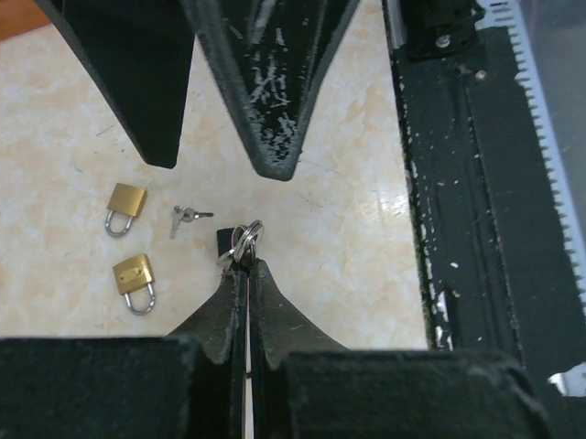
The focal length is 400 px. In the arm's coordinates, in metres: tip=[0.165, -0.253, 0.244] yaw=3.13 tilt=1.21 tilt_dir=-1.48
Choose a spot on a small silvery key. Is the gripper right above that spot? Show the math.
Small silvery key: at (184, 214)
Going straight down, the gripper lands at: (313, 319)
Offset right in the image ≈ -0.128 m
Offset up in the image ≈ 0.109 m
Image right, in the arm's axes = (cos(yaw), sin(yaw)) = (cos(3.13), sin(3.13)) = (-1.000, 0.012)
Image up, in the arm's axes = (-sin(yaw), cos(yaw)) = (-0.012, -1.000)
Move = offset right × image right + offset up × image up = -0.128 × (-1.000, 0.012) + 0.109 × (-0.012, -1.000) = (0.127, -0.111) m
New position = tip + move = (0.165, -0.253) + (0.127, -0.111) = (0.292, -0.364) m
Distance to move = √(0.127² + (-0.111)²) = 0.169 m
Lined up (within 0.02 m)? 0.169 ≥ 0.02, so no
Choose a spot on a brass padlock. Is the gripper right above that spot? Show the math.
Brass padlock: at (133, 273)
Going straight down, the gripper lands at: (313, 319)
Offset right in the image ≈ -0.175 m
Offset up in the image ≈ 0.045 m
Image right, in the arm's axes = (cos(yaw), sin(yaw)) = (cos(3.13), sin(3.13)) = (-1.000, 0.012)
Image up, in the arm's axes = (-sin(yaw), cos(yaw)) = (-0.012, -1.000)
Move = offset right × image right + offset up × image up = -0.175 × (-1.000, 0.012) + 0.045 × (-0.012, -1.000) = (0.174, -0.047) m
New position = tip + move = (0.165, -0.253) + (0.174, -0.047) = (0.339, -0.300) m
Distance to move = √(0.174² + (-0.047)²) = 0.180 m
Lined up (within 0.02 m)? 0.180 ≥ 0.02, so no
